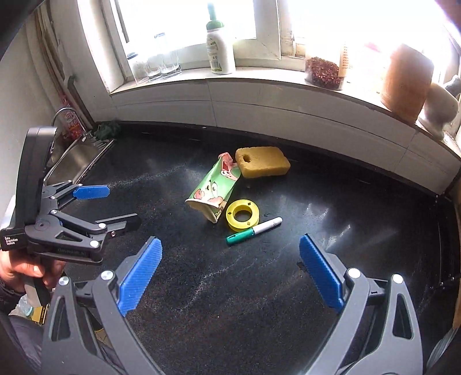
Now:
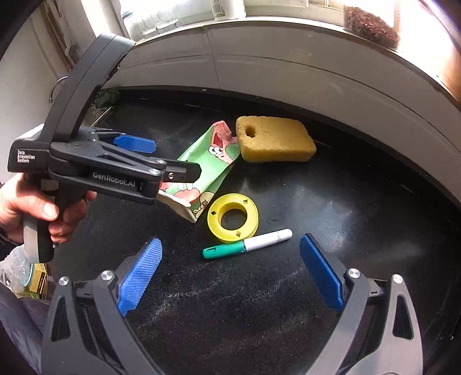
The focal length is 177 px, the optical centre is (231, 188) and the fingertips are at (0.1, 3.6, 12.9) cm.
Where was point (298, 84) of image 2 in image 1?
[275, 121]
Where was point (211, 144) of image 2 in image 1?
[222, 169]
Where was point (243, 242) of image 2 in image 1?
[252, 228]
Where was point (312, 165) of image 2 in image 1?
[289, 175]
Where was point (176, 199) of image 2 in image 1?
[210, 203]
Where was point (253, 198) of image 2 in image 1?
[253, 201]
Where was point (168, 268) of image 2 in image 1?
[201, 257]
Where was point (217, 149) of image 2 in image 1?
[225, 172]
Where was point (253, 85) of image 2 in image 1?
[242, 123]
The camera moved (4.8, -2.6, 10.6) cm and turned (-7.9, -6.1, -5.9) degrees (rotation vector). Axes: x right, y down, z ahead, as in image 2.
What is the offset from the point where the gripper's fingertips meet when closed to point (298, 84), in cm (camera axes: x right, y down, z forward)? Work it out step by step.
Same point in image 1: (275, 121)
Lens distortion: too large to triangulate
Depth by eye ≈ 20.8 cm
Right of the camera ≈ 9.5 cm
Down from the camera ≈ -15.0 cm
From the fingertips = (right, down, depth) - fingertips = (9.5, -15.0, 20.8) - (0.1, 3.6, 12.9) = (9.4, -18.6, 7.9) cm
Between the fingers? no
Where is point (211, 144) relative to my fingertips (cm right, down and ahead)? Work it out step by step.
Same point in image 1: (222, 169)
Lens distortion: small
With the camera's turn undone = (222, 169) rotated by (7.9, 6.1, 5.9) degrees = (244, 144)
Disparity in x = 244 - 211 = 33 px
Pixels from centre = 244 - 231 = 13 px
Depth = (focal length * move right - pixels from centre * move ahead) / disparity = (177 * 4.8 - 13 * 10.6) / 33 = (849.6 - 137.8) / 33 = 711.8 / 33 = 21.6 cm
Right of the camera ≈ -2.6 cm
Down from the camera ≈ -5.5 cm
From the fingertips = (right, down, depth) - fingertips = (-2.6, -5.5, 21.6) - (0.1, 3.6, 12.9) = (-2.7, -9.1, 8.7) cm
Between the fingers? no
